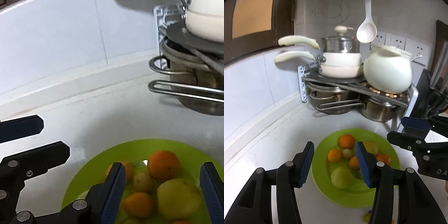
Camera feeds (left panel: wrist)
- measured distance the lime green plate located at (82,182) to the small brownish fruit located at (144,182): 3.5 in
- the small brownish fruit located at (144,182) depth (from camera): 9.0 in
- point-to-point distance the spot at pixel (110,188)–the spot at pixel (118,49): 15.6 in
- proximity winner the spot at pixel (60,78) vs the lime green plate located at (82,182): The lime green plate located at (82,182)
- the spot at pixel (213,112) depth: 12.5 in
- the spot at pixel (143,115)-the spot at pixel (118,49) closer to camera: The spot at pixel (143,115)
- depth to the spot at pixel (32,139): 15.3 in
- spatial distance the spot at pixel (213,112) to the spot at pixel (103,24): 11.5 in
